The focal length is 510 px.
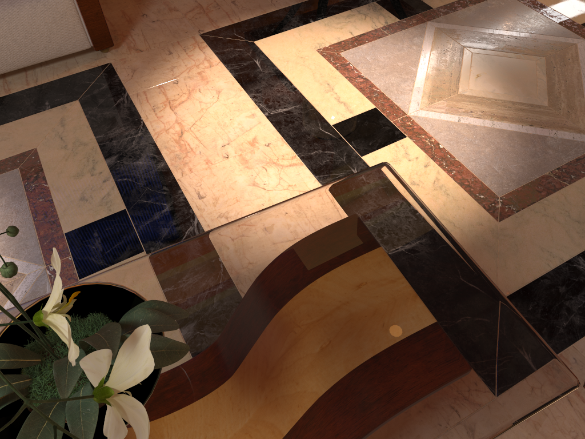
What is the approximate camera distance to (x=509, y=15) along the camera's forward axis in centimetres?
284

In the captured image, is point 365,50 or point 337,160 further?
point 365,50

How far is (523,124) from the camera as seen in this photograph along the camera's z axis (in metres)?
2.25

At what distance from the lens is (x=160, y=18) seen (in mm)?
2951

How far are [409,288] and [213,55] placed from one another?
1926 millimetres

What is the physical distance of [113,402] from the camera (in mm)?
656

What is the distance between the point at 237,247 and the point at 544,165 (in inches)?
57.3

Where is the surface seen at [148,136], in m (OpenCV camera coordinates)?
(-0.65, -0.28, 2.29)

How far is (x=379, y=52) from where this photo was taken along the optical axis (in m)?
2.65

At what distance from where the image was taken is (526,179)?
2.04 meters

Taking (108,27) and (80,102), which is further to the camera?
(108,27)

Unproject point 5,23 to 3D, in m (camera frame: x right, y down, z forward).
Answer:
(-1.35, -0.82, 2.38)

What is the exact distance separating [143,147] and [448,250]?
1483mm

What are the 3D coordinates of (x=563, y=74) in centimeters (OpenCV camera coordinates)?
(133, -61, 248)

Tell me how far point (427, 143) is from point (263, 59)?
999 millimetres

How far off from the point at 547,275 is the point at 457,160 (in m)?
0.60

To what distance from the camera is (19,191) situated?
2091 millimetres

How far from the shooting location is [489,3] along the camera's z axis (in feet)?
9.63

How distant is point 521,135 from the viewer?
7.25ft

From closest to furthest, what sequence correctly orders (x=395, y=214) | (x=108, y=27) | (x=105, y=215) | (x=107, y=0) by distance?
1. (x=395, y=214)
2. (x=105, y=215)
3. (x=108, y=27)
4. (x=107, y=0)

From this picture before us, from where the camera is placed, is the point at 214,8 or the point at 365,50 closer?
the point at 365,50

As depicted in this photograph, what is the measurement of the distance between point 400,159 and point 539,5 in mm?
1550

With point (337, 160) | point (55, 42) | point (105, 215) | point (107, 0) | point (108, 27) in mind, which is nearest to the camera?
point (105, 215)
